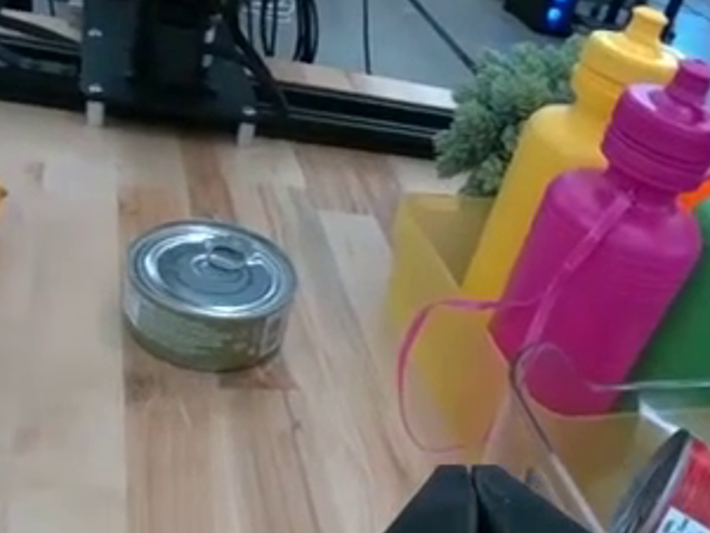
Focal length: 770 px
For the tin can @ <211, 277>, the width is 3.1 inches.
